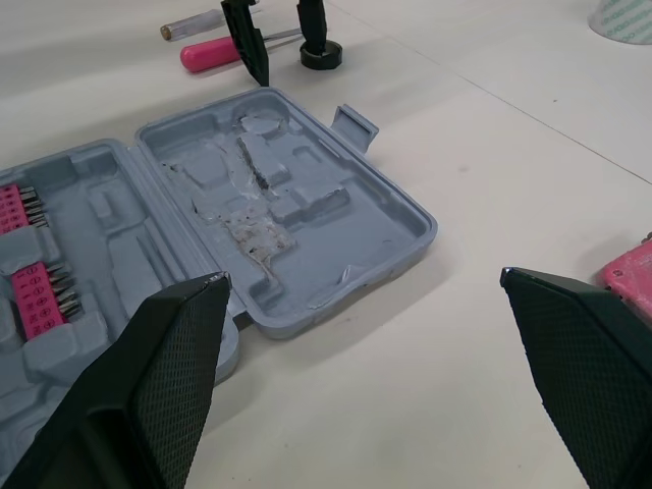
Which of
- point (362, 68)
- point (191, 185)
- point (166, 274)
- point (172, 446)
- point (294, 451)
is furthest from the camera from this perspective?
point (362, 68)

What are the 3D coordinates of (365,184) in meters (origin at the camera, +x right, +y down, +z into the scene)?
(0.026, -0.044, 0.277)

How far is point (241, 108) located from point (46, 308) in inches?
7.81

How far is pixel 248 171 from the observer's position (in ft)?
0.942

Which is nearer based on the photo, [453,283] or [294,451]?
[294,451]

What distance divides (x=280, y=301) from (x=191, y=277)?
50mm

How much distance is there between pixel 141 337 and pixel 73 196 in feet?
0.838

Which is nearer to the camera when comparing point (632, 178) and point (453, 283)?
point (453, 283)

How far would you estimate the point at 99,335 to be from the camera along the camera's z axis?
0.632 feet

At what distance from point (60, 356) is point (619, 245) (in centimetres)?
32.9

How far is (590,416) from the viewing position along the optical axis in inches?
2.73

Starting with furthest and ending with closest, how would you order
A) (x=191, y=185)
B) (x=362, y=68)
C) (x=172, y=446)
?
(x=362, y=68) → (x=191, y=185) → (x=172, y=446)

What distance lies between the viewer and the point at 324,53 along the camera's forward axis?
1.278 ft

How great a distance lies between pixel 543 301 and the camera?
0.275ft

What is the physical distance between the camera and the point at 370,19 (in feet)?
1.572

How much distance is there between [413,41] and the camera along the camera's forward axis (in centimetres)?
44.4

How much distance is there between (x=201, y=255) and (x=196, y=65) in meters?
0.242

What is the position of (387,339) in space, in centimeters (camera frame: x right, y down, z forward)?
(3.3, 5.0, 21.9)

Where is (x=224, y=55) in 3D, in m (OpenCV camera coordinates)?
(-0.101, -0.189, 0.388)

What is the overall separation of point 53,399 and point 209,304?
155mm

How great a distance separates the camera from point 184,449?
0.072 metres

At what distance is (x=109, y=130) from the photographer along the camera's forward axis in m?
0.331
